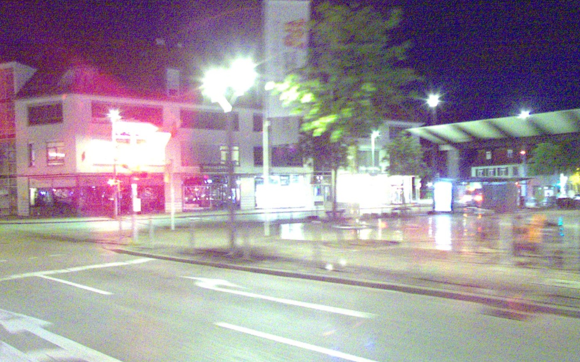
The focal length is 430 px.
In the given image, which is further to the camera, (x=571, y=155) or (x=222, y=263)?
(x=571, y=155)

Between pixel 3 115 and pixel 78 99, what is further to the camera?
pixel 3 115

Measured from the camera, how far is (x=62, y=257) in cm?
1229

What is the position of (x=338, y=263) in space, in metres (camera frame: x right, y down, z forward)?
(1.02, 1.67, 9.04)

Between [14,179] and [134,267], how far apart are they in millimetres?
35081

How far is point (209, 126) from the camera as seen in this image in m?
42.5

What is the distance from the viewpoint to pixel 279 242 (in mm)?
13161

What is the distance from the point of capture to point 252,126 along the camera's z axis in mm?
44713

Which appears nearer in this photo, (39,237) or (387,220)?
(39,237)

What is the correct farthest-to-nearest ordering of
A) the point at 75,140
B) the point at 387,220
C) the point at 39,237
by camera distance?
the point at 75,140 → the point at 387,220 → the point at 39,237

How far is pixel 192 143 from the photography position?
1628 inches

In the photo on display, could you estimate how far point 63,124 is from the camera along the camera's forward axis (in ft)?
119

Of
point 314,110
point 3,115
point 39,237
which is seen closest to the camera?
point 314,110

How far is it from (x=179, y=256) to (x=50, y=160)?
31731 millimetres

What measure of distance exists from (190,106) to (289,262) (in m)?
34.0

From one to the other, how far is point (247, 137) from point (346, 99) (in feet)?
111

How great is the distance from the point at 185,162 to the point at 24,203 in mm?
14328

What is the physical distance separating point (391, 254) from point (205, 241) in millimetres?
6981

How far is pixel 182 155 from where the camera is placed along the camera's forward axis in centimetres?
4089

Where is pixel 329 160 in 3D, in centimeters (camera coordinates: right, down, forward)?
(223, -112, 2492)

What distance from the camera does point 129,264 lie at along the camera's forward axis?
10.6 metres

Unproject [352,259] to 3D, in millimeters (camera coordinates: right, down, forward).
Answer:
(1365, 1674, 9500)

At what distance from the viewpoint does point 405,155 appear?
88.6ft
